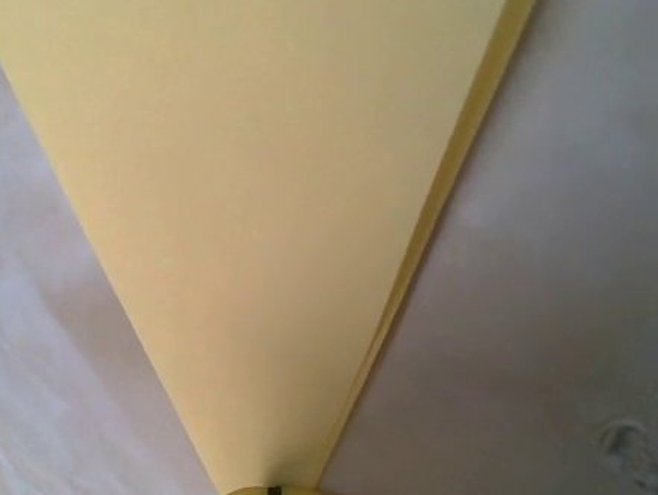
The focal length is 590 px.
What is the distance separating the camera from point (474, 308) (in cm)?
6.8

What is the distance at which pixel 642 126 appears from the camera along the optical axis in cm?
5.7

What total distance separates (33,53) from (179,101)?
0.029 m

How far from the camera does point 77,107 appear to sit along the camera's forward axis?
0.086 m

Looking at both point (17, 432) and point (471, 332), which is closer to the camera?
point (471, 332)

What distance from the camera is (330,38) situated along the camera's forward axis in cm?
6.5

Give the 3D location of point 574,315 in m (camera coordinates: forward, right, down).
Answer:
(0.064, 0.026, 0.007)

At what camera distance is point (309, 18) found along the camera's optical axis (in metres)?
0.065

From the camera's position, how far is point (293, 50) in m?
0.067

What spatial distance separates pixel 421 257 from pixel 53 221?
0.064 metres

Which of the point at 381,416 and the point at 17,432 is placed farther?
the point at 17,432

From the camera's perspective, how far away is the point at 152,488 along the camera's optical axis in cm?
10.4

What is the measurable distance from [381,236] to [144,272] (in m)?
0.040

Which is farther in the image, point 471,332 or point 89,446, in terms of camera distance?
point 89,446

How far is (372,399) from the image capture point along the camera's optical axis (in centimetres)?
7.7

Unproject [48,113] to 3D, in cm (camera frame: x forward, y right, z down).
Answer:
(9.0, -4.4, -2.1)

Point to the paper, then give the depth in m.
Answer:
(261, 156), 0.073 m
